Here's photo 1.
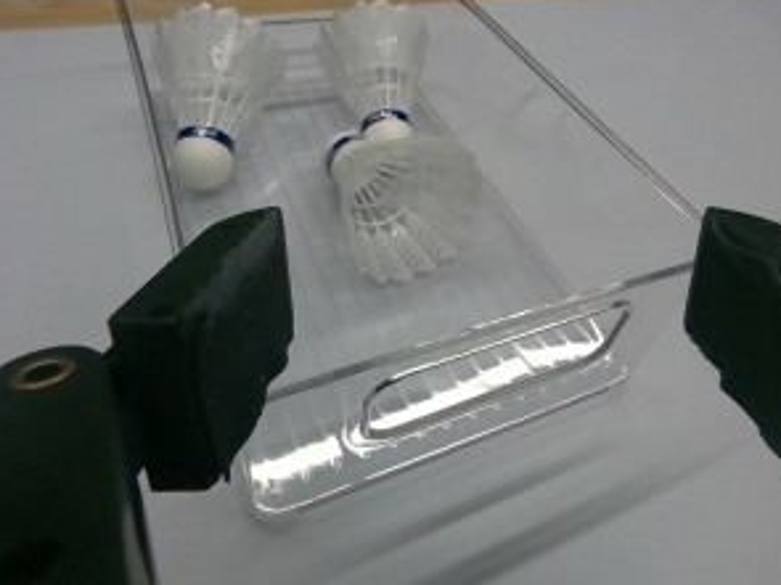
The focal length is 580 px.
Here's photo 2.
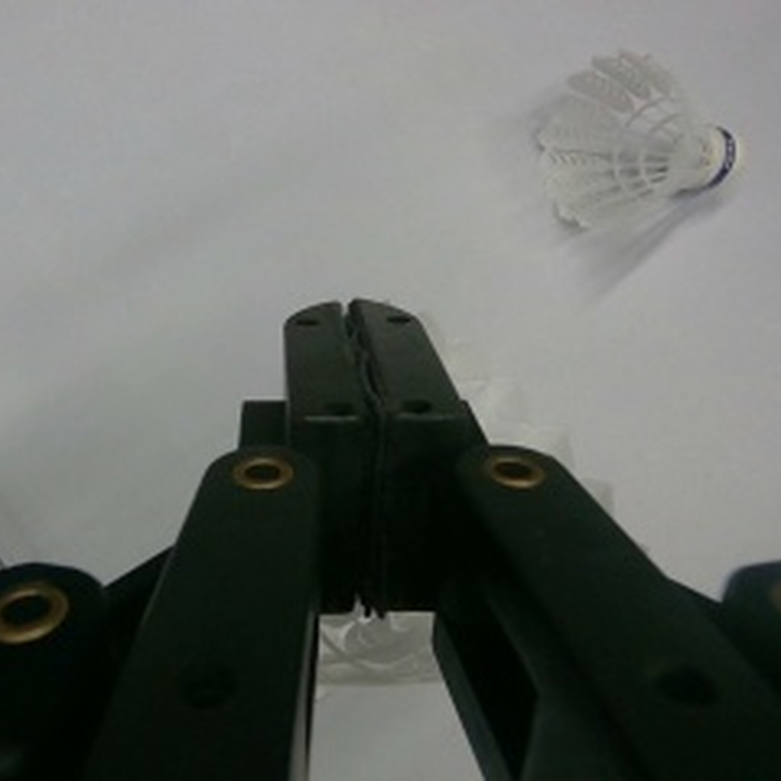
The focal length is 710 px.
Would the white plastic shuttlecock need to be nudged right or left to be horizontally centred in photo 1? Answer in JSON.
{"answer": "right"}
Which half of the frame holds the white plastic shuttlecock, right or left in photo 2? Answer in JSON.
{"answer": "right"}
